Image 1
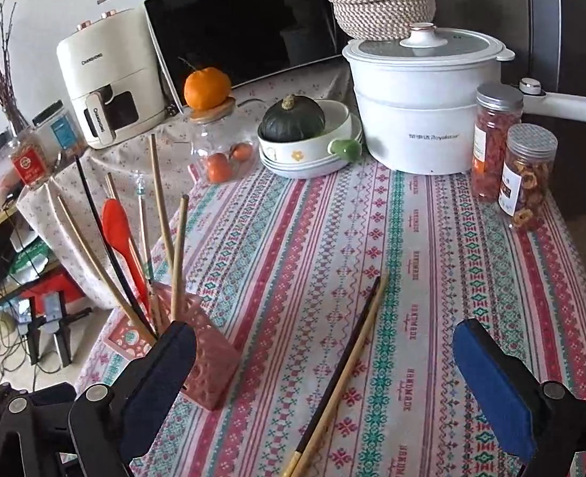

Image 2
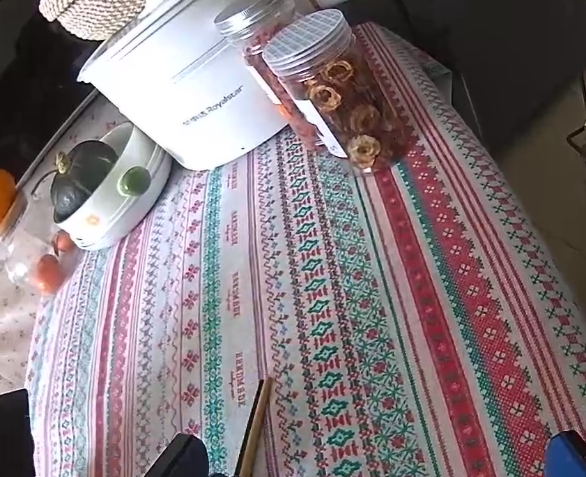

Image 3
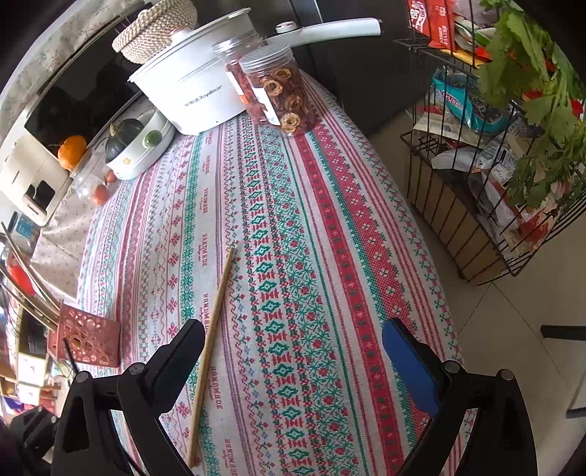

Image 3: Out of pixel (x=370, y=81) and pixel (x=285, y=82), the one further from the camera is pixel (x=370, y=81).
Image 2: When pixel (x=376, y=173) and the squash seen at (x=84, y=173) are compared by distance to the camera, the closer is pixel (x=376, y=173).
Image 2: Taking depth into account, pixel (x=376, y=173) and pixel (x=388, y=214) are 1.9 in apart.
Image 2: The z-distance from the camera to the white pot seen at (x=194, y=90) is 14.1 in.
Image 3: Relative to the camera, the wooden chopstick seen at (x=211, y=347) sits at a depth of 7.3 in.
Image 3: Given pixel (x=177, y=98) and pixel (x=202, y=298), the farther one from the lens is pixel (x=177, y=98).
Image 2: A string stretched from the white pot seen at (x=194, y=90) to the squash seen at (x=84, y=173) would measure 7.4 in.
